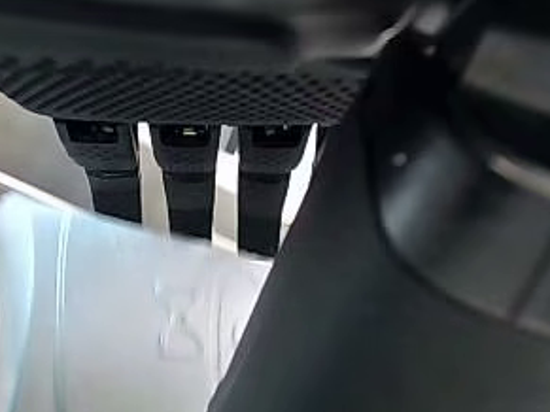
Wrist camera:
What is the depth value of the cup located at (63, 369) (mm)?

85 millimeters or so.

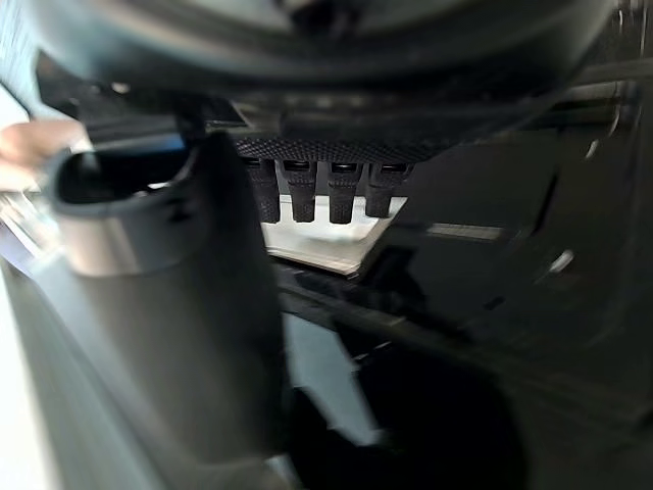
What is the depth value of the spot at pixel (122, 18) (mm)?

39 millimeters or so.

